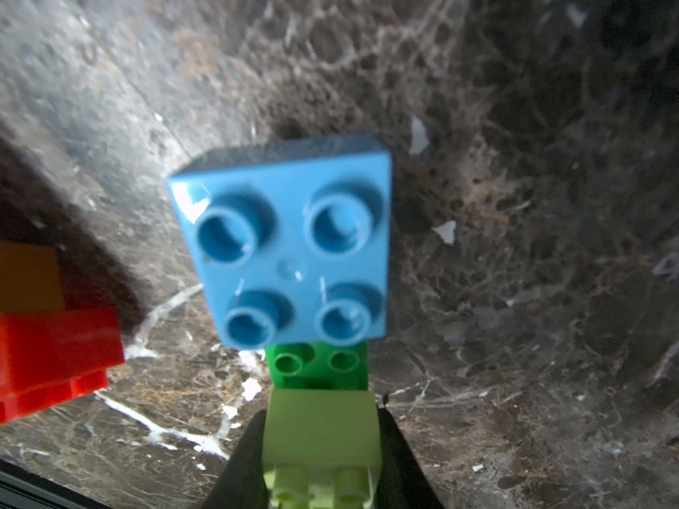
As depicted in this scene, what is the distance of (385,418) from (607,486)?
0.20 m

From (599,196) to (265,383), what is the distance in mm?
130

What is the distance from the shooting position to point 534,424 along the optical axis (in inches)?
5.79

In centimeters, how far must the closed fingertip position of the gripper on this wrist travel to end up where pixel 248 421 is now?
6.0

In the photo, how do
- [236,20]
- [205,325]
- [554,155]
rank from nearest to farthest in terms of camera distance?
1. [236,20]
2. [554,155]
3. [205,325]

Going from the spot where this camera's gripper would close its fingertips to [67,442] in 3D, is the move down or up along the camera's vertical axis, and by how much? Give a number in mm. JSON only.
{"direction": "down", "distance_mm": 39}

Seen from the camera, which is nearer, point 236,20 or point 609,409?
point 236,20

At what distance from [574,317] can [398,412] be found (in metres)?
0.08

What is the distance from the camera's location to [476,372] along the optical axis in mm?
124

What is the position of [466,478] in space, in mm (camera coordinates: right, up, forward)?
(75, -125, 174)

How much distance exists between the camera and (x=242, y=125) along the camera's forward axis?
7.1cm

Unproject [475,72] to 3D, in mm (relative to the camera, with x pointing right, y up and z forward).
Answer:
(31, 39, 70)

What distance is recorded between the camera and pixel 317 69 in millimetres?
66

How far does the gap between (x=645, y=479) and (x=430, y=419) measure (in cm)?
15.4

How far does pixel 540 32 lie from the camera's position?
0.07m

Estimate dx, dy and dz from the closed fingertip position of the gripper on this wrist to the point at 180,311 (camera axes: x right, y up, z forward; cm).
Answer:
(-5.1, 3.4, 0.5)

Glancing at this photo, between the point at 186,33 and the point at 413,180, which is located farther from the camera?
the point at 413,180

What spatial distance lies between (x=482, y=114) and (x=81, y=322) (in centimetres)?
12.7

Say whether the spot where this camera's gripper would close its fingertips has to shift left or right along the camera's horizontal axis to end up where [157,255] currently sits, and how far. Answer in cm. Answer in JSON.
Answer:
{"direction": "left", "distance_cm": 5.1}

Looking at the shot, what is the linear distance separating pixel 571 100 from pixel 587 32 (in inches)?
0.49

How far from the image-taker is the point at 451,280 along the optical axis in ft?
0.33

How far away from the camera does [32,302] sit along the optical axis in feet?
0.24

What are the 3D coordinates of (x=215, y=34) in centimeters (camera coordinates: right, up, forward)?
(-2.7, 4.5, 6.2)

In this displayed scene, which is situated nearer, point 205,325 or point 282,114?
point 282,114

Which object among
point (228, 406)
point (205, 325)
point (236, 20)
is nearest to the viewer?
point (236, 20)

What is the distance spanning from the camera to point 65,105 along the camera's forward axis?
0.07 meters

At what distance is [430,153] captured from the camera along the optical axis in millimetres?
78
